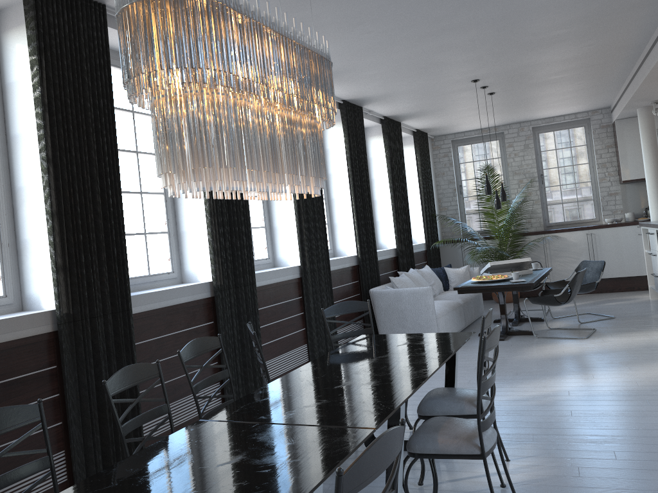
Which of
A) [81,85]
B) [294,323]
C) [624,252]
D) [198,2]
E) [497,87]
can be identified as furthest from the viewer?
[624,252]

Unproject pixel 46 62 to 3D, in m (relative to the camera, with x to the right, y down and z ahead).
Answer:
(-1.79, -1.02, 3.61)

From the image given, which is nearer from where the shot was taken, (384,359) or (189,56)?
(189,56)

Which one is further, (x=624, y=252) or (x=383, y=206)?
(x=624, y=252)

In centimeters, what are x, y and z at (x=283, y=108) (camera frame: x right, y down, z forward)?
(-20, -50, 246)

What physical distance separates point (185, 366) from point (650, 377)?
392cm

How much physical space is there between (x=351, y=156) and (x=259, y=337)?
317cm

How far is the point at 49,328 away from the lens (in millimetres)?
3507

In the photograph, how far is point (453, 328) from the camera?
7.42 meters

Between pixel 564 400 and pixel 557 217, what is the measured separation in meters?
7.01

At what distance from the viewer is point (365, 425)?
231 centimetres

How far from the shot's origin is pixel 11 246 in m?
3.70

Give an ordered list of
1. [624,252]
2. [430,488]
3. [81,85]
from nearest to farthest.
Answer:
[430,488], [81,85], [624,252]

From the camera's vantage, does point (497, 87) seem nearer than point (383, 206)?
Yes

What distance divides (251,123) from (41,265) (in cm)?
219

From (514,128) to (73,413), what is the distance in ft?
31.3

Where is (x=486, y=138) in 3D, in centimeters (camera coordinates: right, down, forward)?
(311, -169, 1128)

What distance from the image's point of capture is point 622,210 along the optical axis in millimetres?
10334

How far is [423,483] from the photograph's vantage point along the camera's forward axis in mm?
3289

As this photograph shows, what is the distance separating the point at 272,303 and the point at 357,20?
111 inches

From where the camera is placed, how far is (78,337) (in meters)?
3.59

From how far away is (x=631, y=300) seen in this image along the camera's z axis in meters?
8.96

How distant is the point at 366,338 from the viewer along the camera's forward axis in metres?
4.25
